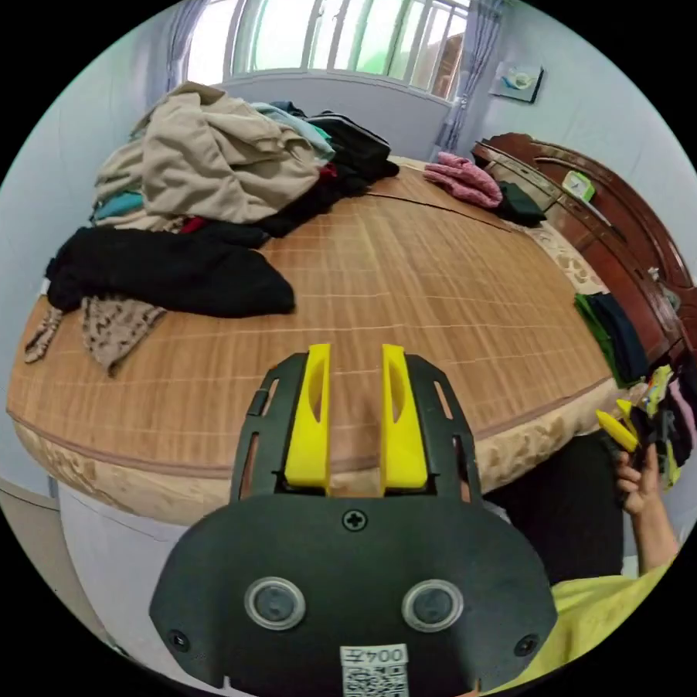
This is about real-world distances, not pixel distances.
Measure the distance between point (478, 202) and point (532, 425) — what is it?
1.11 meters

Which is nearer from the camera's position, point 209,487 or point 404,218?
point 209,487

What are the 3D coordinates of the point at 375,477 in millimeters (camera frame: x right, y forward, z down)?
(31, 230, 153)

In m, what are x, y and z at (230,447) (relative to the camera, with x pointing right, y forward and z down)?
(-0.141, 0.222, 0.118)

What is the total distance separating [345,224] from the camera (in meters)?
0.53

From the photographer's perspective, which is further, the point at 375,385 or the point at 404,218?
the point at 404,218

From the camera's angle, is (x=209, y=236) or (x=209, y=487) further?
(x=209, y=236)

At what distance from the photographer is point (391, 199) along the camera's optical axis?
684 mm

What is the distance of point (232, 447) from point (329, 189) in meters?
0.67

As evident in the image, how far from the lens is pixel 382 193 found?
0.69 meters

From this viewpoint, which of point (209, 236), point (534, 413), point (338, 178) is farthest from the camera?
point (338, 178)

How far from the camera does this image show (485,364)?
1.100 ft

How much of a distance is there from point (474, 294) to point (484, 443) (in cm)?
33.1

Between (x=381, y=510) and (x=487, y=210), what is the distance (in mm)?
1373

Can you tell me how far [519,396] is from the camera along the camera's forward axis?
1.011 ft

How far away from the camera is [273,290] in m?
0.34

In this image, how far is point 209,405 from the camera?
0.803ft

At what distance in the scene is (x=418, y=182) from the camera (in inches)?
35.03

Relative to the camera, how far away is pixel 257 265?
368mm

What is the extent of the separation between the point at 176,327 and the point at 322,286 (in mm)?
271

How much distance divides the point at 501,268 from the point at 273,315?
0.66 meters

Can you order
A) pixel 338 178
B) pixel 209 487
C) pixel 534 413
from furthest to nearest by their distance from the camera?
pixel 338 178 > pixel 534 413 > pixel 209 487

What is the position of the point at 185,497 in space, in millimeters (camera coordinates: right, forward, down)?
(-197, 180, 178)
